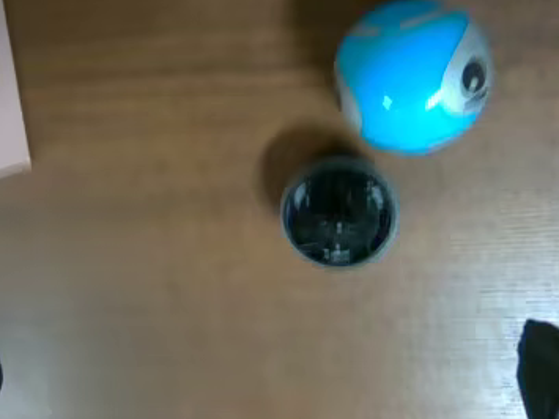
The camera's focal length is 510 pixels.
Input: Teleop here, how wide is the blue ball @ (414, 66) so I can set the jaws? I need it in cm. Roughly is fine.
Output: 6 centimeters
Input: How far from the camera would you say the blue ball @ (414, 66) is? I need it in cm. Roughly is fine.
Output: 18 centimeters
